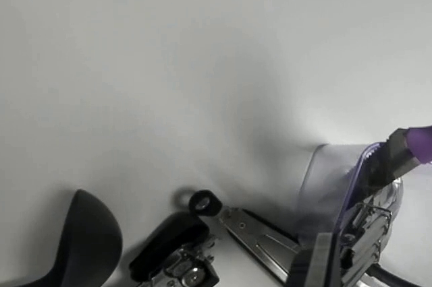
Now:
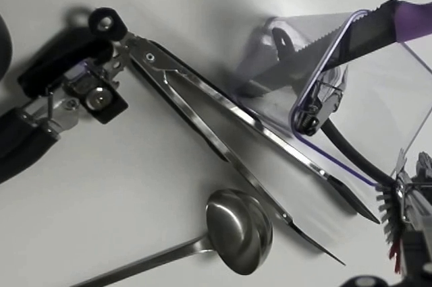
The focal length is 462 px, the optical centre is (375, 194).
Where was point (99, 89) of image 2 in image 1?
[194, 269]
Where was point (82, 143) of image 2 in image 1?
out of view
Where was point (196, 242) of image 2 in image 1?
out of view
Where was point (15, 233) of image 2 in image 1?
out of view
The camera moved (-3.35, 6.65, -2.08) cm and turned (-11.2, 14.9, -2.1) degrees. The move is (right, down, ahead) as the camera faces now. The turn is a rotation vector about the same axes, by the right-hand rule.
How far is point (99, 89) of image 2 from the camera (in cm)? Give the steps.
Same point in image 1: (194, 269)
Lens distortion: small
With the camera's turn undone = (194, 269) rotated by (11.2, -14.9, 2.1) degrees = (38, 172)
Parallax in y = 172 - 89 = 83 px
Pixels from centre = 172 - 194 = -22 px
Depth = (focal length * move down - pixels from centre * move ahead) / parallax = (462 * 6.65 - (-22) * (-2.08)) / 83 = (3072.3 - 45.76) / 83 = 3026.54 / 83 = 36.5 cm
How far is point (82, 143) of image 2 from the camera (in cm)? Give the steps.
Same point in image 1: out of view, so can't triangulate
Depth by eye ~ 39.4 cm
